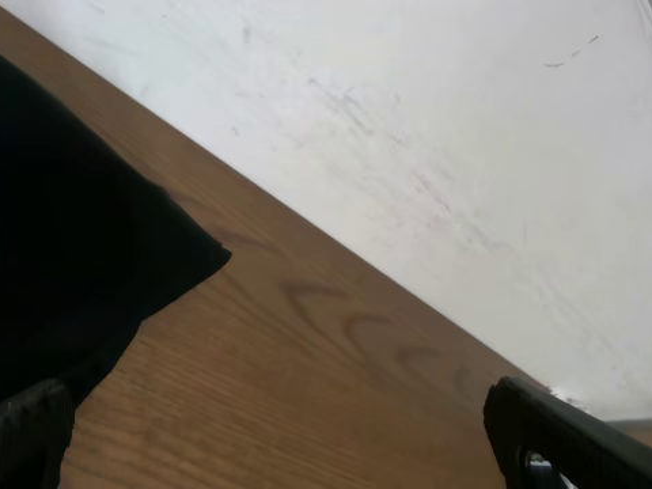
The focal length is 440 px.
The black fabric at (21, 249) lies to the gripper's left.
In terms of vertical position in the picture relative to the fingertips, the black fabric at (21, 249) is further up.
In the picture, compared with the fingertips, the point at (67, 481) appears lower.
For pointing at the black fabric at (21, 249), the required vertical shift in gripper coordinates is down.
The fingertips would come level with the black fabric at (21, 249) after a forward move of 14.5 cm.
